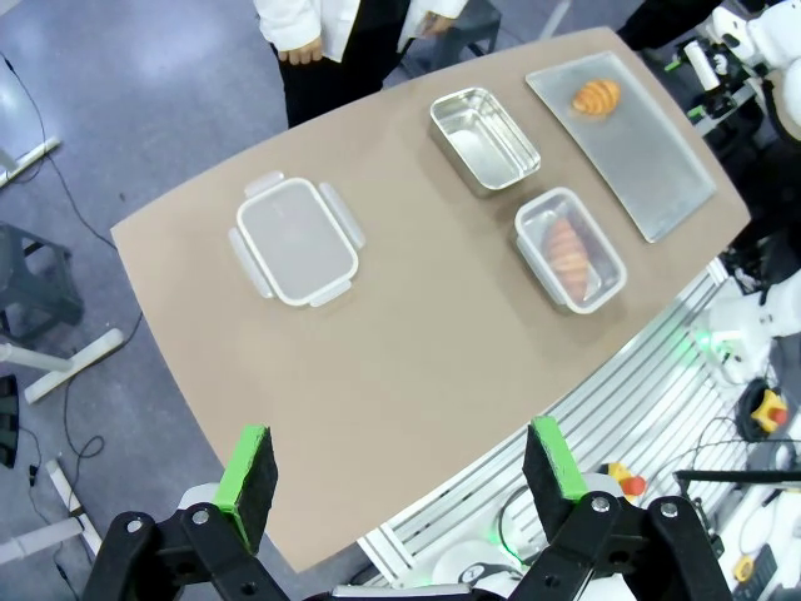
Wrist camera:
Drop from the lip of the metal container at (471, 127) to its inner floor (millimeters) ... 52
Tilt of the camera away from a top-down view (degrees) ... 17
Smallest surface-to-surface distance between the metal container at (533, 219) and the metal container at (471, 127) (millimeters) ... 42
